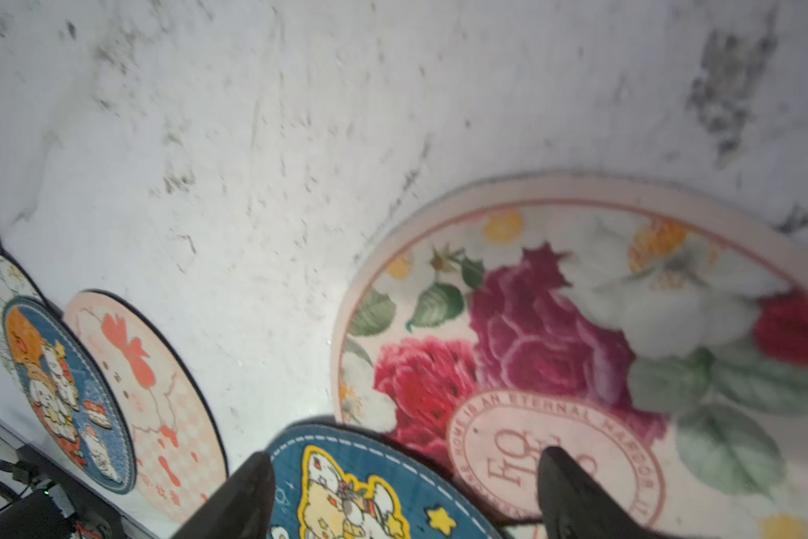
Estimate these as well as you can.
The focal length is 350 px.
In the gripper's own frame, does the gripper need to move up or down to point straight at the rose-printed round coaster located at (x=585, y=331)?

up

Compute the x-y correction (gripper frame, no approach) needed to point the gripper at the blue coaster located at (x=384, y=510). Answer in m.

left: 0.009, then down: 0.079

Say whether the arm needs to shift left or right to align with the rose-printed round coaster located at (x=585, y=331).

right

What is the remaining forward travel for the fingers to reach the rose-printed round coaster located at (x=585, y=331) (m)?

0.024

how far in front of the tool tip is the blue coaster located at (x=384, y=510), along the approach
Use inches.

1.5

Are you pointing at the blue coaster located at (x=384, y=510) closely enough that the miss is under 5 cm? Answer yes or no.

no

